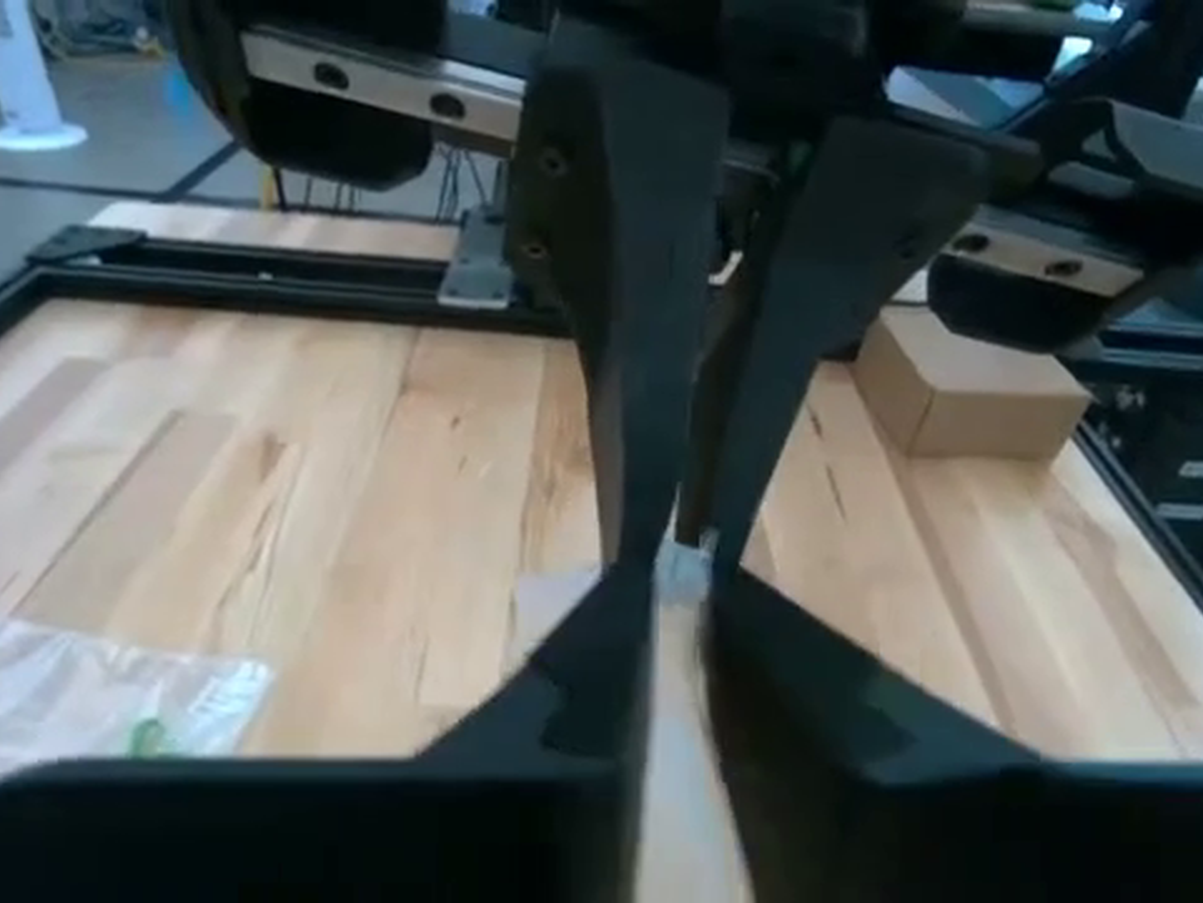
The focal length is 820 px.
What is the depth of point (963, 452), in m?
0.52
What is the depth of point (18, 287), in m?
0.56
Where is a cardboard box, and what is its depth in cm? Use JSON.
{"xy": [968, 400], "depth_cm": 49.3}
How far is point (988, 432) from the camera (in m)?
0.51
